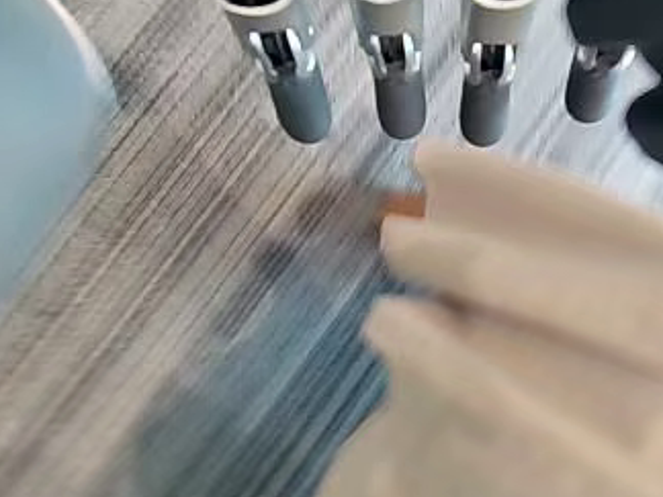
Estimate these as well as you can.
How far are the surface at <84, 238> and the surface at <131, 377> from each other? 13.4 centimetres
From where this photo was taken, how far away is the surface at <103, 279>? 59.0 centimetres
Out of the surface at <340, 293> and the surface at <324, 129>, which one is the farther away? The surface at <340, 293>
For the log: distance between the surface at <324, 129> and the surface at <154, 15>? 47.0 centimetres
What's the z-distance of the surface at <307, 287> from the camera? 63.9 centimetres
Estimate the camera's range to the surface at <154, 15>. 57.5 centimetres
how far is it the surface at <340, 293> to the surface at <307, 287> 3.5 centimetres
